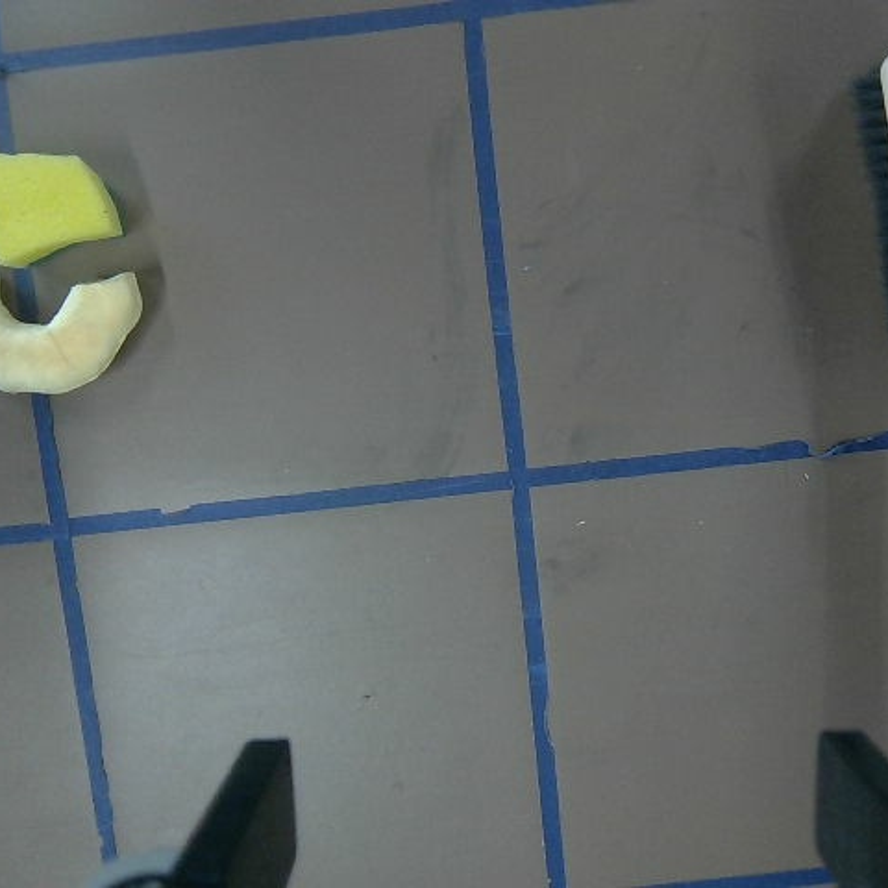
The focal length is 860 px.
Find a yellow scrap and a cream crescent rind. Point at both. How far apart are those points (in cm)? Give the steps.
Yellow scrap: pixel (37, 206), depth ≈ 41.5 cm
Cream crescent rind: pixel (32, 332), depth ≈ 42.4 cm
Gap in the image plane ≈ 6.1 cm
Depth gap = 42.4 - 41.5 = 0.9 cm
Total distance = √(gap in the image plane² + depth gap²) = √(6.1² + 0.9²) = 6.2 cm
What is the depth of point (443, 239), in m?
0.44
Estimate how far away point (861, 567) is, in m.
0.46
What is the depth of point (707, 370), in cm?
44.6
